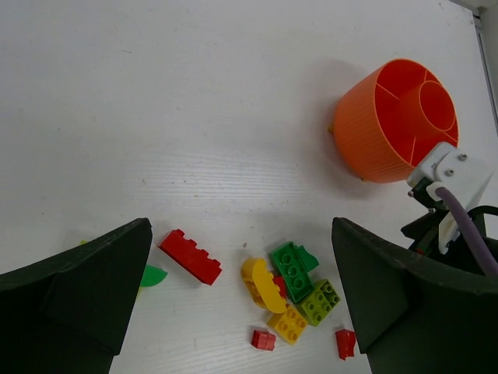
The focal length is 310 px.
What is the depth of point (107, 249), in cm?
10.8
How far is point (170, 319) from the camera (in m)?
0.302
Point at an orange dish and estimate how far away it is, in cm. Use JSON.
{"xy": [397, 117], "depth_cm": 36.3}
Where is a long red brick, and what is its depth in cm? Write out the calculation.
Location: (191, 256)
Opposite edges: (166, 236), (217, 277)
Apparent size = √((217 - 166)² + (277 - 236)²) = 65 px
Real size ≈ 6.4 cm
Distance = focal length · real size / apparent size = 310 · 6.4 / 65 = 30.5 cm
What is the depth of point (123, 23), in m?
0.338
